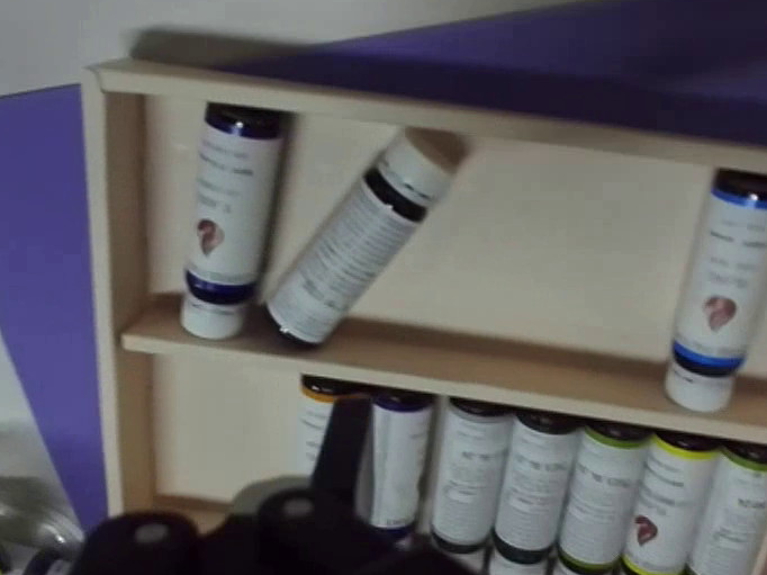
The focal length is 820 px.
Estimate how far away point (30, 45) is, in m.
0.268
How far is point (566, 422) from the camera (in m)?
0.282
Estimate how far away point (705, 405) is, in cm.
27.2
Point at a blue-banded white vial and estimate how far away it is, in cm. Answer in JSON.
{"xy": [228, 226], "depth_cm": 25.9}
